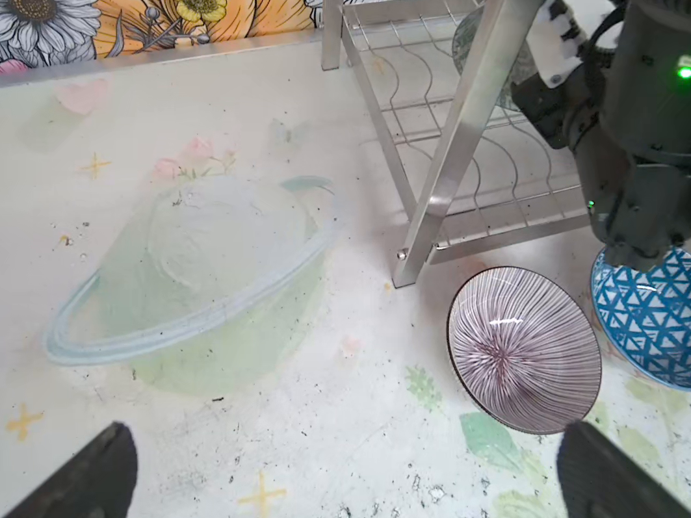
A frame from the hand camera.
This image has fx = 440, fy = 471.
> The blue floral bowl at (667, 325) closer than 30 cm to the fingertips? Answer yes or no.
no
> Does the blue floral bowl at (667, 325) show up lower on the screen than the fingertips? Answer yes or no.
no
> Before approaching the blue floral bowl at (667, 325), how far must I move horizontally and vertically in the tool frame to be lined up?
28.1 cm right; 17.3 cm down
